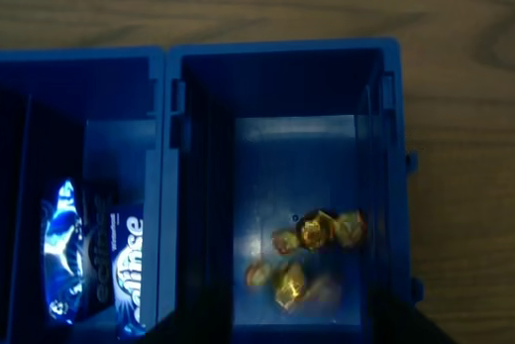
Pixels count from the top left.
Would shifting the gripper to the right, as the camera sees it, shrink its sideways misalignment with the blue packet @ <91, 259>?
No.
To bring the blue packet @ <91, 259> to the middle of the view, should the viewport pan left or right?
Left.
